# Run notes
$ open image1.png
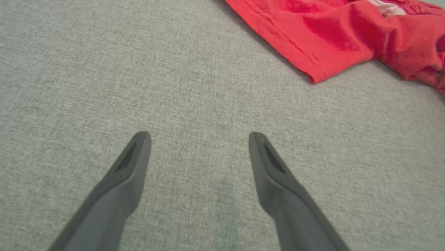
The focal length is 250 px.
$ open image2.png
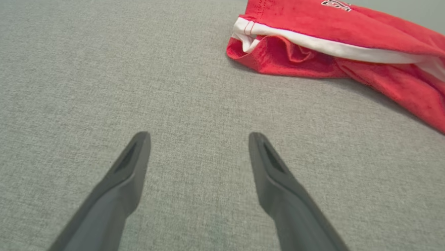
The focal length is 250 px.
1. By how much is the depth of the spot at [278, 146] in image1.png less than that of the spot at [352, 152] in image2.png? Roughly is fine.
46 millimeters.
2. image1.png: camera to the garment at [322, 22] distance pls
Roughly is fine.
~224 millimeters.
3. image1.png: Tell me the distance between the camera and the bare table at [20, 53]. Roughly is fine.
~131 millimeters.
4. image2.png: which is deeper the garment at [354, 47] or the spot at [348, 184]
The garment at [354, 47].
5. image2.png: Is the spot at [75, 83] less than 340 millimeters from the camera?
Yep.
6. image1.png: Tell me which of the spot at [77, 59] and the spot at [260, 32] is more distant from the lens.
The spot at [260, 32].
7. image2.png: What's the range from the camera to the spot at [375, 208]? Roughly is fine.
~171 millimeters.
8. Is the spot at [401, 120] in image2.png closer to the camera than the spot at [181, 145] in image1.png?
Nope.
